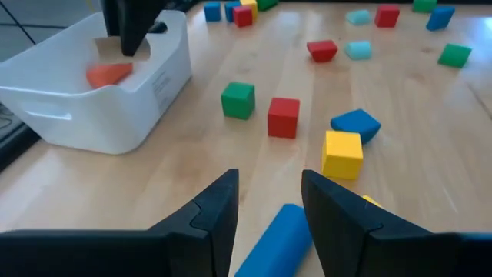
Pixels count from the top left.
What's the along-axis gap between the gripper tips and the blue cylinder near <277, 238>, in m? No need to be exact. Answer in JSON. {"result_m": 0.03}
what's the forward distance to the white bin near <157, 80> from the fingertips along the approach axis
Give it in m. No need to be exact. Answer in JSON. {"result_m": 0.19}
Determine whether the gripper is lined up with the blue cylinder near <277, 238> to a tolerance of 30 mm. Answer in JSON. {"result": false}
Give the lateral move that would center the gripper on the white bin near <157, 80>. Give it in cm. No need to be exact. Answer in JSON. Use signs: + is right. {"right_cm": -11}
